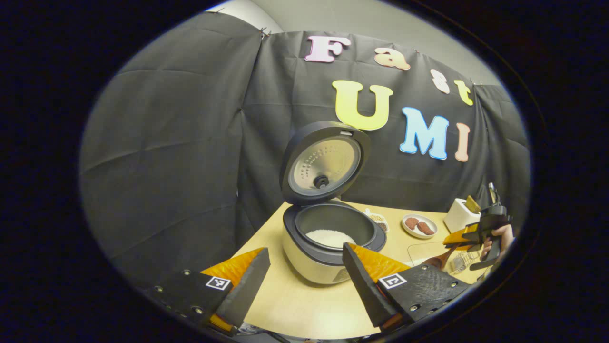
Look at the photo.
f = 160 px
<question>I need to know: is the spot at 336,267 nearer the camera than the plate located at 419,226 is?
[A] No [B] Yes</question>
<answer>B</answer>
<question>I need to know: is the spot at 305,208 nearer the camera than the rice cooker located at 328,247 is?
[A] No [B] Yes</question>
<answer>A</answer>
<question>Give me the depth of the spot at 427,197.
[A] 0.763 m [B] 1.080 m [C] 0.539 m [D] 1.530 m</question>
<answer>A</answer>
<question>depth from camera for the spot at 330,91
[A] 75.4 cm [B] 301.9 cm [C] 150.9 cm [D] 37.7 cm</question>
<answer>A</answer>
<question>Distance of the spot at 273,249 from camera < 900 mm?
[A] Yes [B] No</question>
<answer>A</answer>
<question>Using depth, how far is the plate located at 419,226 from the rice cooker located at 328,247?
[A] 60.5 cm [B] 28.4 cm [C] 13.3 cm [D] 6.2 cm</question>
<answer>A</answer>
